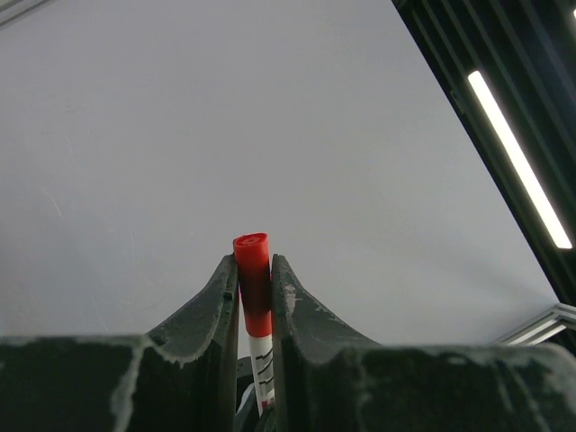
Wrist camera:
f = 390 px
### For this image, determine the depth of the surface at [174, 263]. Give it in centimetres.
around 72.8 centimetres

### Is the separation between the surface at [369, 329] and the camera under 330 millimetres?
no

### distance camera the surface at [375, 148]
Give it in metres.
around 0.767 metres

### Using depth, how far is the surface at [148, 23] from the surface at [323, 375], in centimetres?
around 83.4 centimetres

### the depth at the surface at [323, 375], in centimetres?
around 4.2 centimetres

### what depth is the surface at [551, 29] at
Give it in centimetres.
around 183.2 centimetres

